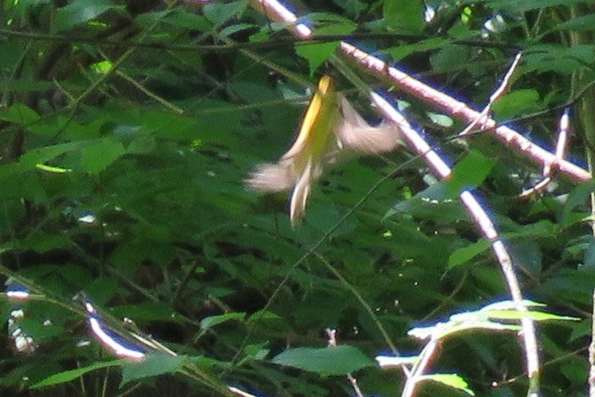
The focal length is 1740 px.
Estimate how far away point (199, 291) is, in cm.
194.9
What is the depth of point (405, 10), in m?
1.658
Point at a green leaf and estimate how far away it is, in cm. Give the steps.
Location: (324, 359)
Edge pixels: (273, 358), (373, 361)
Span in pixels = sqrt((373 - 273)^2 + (361 - 358)^2) = 100 px
Real span: about 8.0 cm
Distance from the camera = focal length * real span / span in pixels = 1740 * 8.0 / 100 = 139.2 cm
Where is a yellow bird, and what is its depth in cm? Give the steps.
Location: (322, 146)
Edge pixels: (266, 192), (361, 116)
Span in pixels = sqrt((361 - 266)^2 + (192 - 116)^2) = 122 px
Real span: about 10.0 cm
Distance from the camera = focal length * real span / span in pixels = 1740 * 10.0 / 122 = 142.6 cm
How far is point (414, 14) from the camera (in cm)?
165.4
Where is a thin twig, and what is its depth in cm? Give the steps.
Location: (558, 156)
Edge pixels: (530, 196), (569, 109)
Span in pixels = sqrt((569 - 530)^2 + (196 - 109)^2) = 95 px
Real span: about 8.7 cm
Distance from the camera = focal length * real span / span in pixels = 1740 * 8.7 / 95 = 159.3 cm
